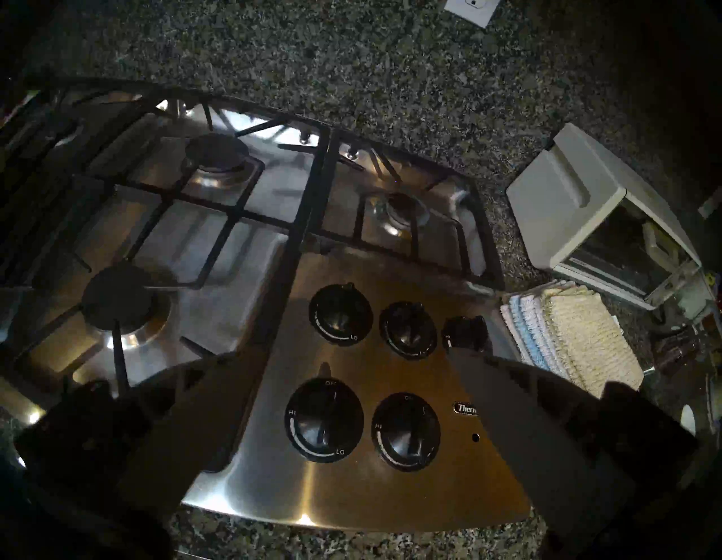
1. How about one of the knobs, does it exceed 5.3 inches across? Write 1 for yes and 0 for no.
0
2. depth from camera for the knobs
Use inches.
About 8.7 inches.
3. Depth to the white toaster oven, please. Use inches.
About 13.2 inches.
